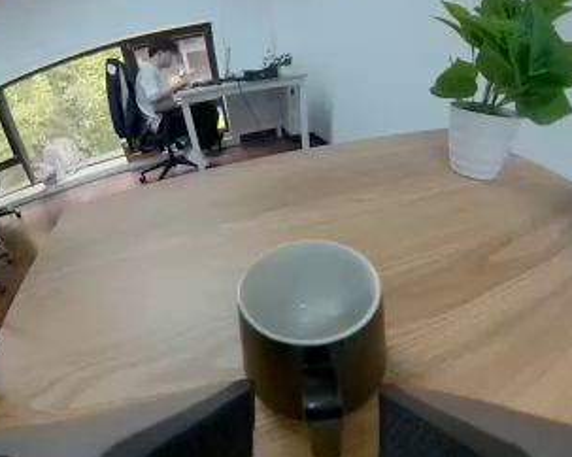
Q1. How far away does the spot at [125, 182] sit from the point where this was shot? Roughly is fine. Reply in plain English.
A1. It's 9 feet away.

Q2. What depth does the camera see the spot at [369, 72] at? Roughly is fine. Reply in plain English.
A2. Depth: 6 feet.

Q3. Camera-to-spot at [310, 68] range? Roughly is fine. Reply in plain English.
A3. Approximately 9 feet.

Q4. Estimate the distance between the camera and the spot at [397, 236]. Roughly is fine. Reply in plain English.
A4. Maybe 1 foot.

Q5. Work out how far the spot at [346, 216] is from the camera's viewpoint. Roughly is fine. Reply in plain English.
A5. Around 1 foot.

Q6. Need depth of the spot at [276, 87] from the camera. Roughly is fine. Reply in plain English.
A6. The depth is 10 feet.

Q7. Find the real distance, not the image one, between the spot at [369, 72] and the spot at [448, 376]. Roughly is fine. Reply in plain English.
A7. 7 feet

